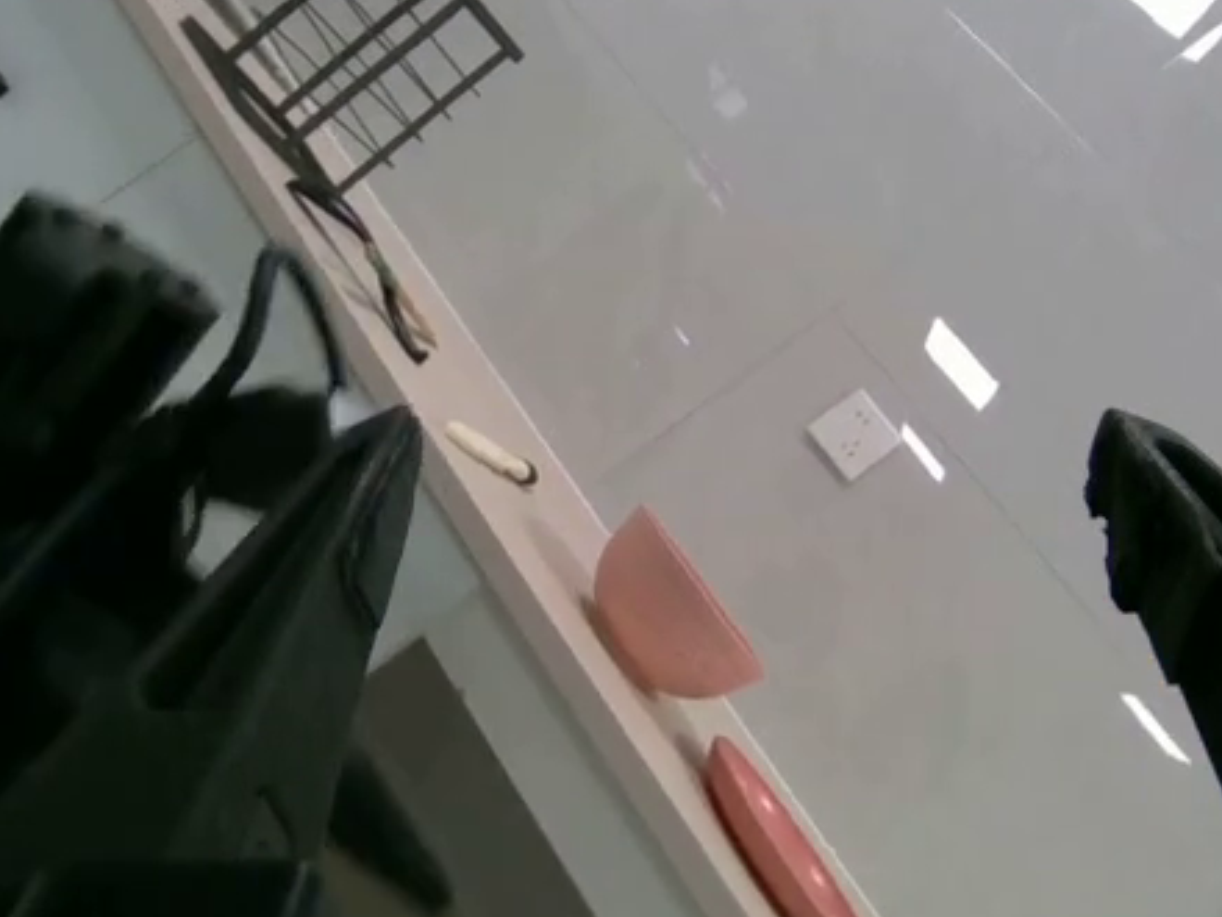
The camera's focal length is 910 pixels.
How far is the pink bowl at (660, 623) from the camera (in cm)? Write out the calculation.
Actual size ≈ 12.2 cm
Opposite edges: (606, 549), (715, 697)
Apparent size = sqrt((715 - 606)^2 + (697 - 549)^2) = 184 px
Depth = focal length * actual size / apparent size = 910 * 12.2 / 184 = 60.3 cm
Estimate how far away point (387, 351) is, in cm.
58.3
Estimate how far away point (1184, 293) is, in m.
1.077
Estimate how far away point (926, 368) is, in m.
1.111
